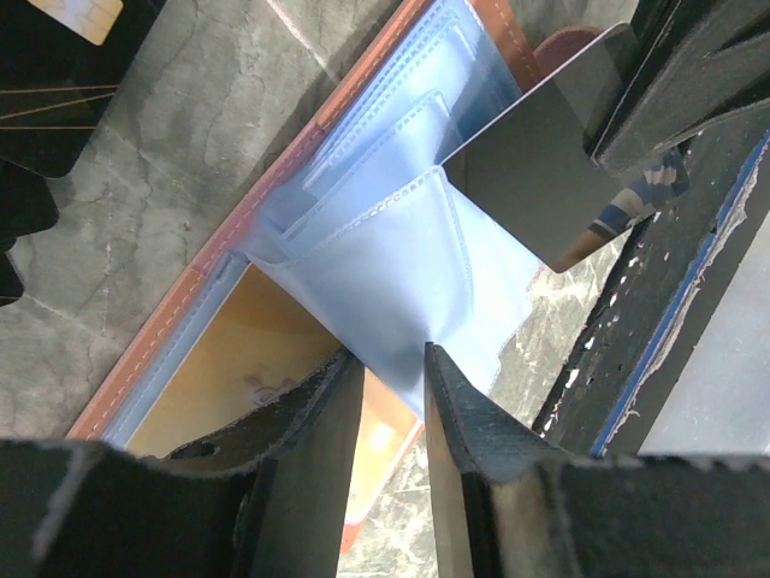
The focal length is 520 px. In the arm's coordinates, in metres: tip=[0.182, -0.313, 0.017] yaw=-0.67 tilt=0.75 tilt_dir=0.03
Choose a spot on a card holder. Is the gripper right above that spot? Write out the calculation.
Card holder: at (160, 328)
Where the gripper would land: (387, 353)
Error right in the image ≈ -0.055 m
Error up in the image ≈ 0.020 m
Image right, in the arm's axes = (cos(yaw), sin(yaw)) = (cos(-0.67), sin(-0.67)) = (0.784, -0.621)
Image up, in the arm's axes = (-sin(yaw), cos(yaw)) = (0.621, 0.784)
Move = error right × image right + error up × image up = -0.055 × (0.784, -0.621) + 0.020 × (0.621, 0.784) = (-0.031, 0.050) m
Target = tip + move = (0.182, -0.313) + (-0.031, 0.050) = (0.151, -0.263) m
Distance to move = √((-0.031)² + 0.050²) = 0.059 m
Lined up (within 0.02 m)? 0.059 ≥ 0.02, so no
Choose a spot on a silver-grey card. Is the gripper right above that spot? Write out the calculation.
Silver-grey card: at (531, 182)
Where the gripper would land: (387, 353)
Error right in the image ≈ 0.043 m
Error up in the image ≈ 0.046 m
Image right, in the arm's axes = (cos(yaw), sin(yaw)) = (cos(-0.67), sin(-0.67)) = (0.784, -0.621)
Image up, in the arm's axes = (-sin(yaw), cos(yaw)) = (0.621, 0.784)
Move = error right × image right + error up × image up = 0.043 × (0.784, -0.621) + 0.046 × (0.621, 0.784) = (0.062, 0.009) m
Target = tip + move = (0.182, -0.313) + (0.062, 0.009) = (0.244, -0.304) m
Distance to move = √(0.062² + 0.009²) = 0.063 m
Lined up (within 0.02 m)? 0.063 ≥ 0.02, so no
